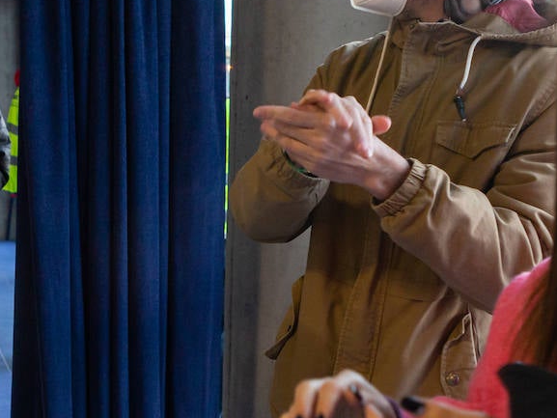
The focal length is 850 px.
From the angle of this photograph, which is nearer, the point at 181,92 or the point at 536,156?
the point at 536,156

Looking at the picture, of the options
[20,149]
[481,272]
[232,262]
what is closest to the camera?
[481,272]

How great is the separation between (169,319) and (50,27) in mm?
794

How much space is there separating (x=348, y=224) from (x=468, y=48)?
1.08 feet

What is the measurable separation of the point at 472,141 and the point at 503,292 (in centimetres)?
43

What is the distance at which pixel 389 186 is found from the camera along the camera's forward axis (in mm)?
1198

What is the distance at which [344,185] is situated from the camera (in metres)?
1.42

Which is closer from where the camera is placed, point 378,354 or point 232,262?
point 378,354

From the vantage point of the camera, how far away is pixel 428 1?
143cm

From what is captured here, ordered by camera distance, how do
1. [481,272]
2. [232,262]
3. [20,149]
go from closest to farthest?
[481,272], [20,149], [232,262]

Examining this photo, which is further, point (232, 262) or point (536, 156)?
point (232, 262)

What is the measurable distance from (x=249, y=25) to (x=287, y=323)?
110 centimetres

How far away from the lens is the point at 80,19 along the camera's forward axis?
6.61 feet

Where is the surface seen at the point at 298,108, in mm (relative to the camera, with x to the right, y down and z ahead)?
(26, -139, 1194)

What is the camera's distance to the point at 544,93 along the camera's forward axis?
4.31 ft

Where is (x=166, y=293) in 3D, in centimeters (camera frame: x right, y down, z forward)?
(-29, 22, 218)

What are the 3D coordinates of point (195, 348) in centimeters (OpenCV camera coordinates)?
(-22, 37, 221)

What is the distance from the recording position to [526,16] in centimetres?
137

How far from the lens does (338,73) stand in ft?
4.95

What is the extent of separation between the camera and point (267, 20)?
2265mm

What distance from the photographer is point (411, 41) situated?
1.41m

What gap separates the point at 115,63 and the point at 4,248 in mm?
6194

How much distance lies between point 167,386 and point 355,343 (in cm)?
99
